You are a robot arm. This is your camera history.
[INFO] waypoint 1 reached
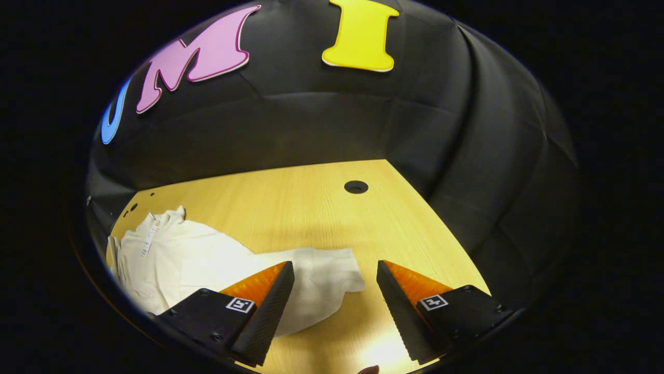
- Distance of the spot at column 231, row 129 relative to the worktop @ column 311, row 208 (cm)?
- 29.0 cm
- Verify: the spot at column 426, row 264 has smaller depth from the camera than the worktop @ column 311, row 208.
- yes
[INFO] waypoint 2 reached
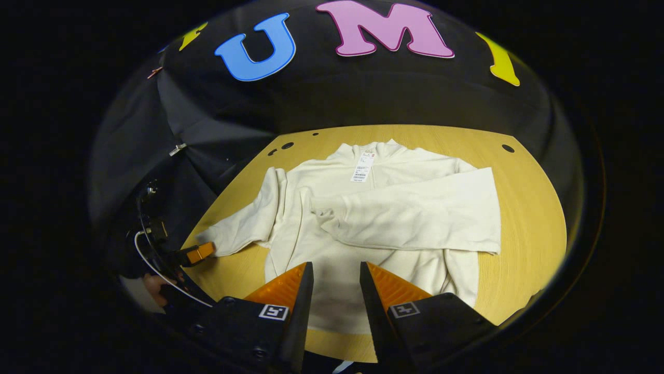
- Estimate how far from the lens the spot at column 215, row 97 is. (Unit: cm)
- 48.5 cm
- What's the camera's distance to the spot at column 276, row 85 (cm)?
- 46.6 cm
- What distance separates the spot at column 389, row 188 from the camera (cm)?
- 32.5 cm
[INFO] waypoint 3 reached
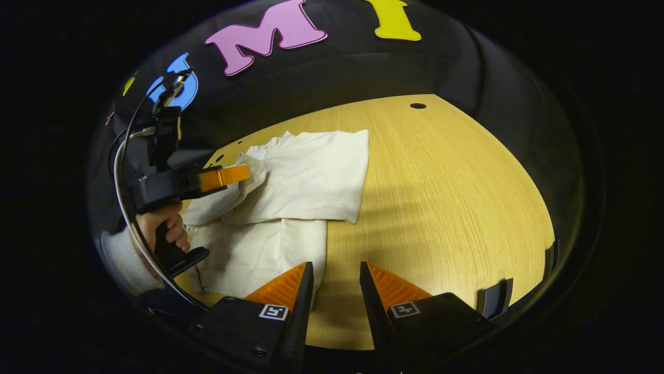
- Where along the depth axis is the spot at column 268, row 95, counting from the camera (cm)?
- 49.2 cm
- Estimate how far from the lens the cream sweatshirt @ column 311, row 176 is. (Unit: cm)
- 31.5 cm
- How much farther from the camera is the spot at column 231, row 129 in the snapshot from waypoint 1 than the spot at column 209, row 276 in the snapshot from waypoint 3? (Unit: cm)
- 10.3 cm
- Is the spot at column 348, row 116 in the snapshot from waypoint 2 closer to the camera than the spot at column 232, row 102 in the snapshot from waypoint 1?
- no
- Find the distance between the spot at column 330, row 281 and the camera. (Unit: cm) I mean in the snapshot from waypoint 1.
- 17.6 cm
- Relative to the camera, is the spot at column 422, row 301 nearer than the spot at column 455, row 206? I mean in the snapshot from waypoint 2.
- yes
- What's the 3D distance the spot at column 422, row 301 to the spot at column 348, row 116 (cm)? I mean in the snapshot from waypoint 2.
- 65.3 cm
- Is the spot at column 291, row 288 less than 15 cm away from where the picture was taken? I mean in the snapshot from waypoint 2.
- yes
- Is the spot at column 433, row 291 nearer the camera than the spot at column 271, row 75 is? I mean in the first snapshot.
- yes
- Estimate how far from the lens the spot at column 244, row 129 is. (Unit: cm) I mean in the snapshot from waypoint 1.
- 33.2 cm
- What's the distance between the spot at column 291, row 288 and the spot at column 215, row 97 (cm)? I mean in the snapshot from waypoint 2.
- 83.7 cm
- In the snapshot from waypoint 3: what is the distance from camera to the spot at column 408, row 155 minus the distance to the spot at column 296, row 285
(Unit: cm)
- 18.7 cm
